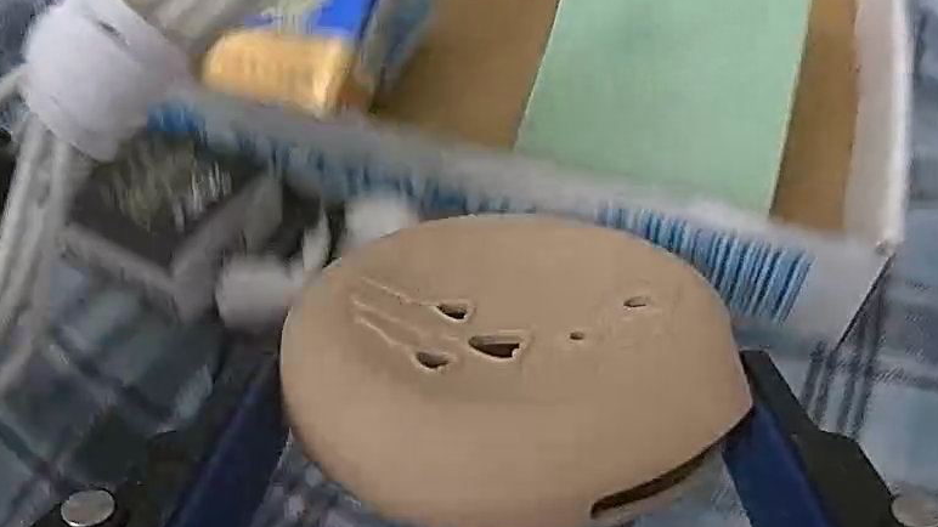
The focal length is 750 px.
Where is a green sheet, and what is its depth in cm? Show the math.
Pixel: (668, 74)
Edges: (551, 37), (793, 94)
Apparent span = sqrt((793 - 551)**2 + (94 - 37)**2) = 249 px
True span ~ 6.9 cm
Distance = focal length * true span / apparent span = 750 * 6.9 / 249 = 20.8 cm
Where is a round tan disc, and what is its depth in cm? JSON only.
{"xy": [486, 375], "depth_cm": 10.3}
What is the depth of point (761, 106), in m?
0.19
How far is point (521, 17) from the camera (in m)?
0.27
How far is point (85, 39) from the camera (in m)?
0.10
